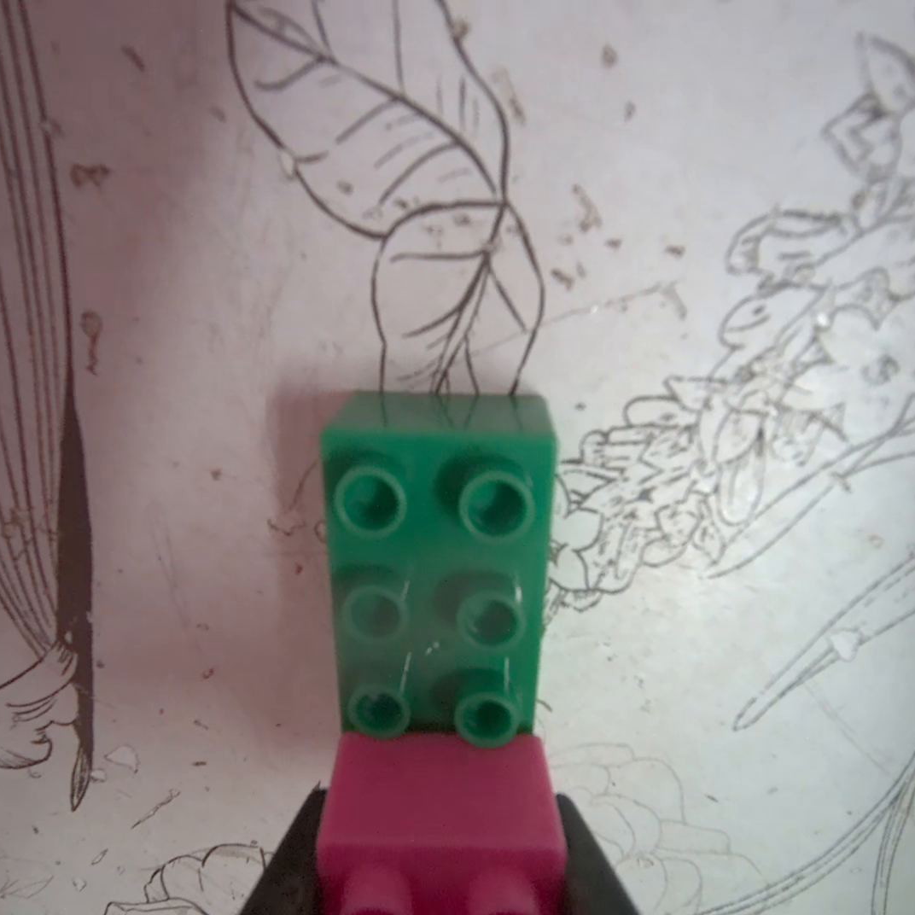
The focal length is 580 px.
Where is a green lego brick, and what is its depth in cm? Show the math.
Location: (437, 467)
Edge pixels: (329, 567), (546, 572)
Size in the image = √((546 - 329)² + (572 - 567)²) = 217 px
Actual size ≈ 3.1 cm
Distance from the camera = focal length × actual size / size in the image = 580 × 3.1 / 217 = 8.3 cm
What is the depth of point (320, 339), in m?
0.091
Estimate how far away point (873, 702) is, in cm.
10.6
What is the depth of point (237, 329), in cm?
9.1
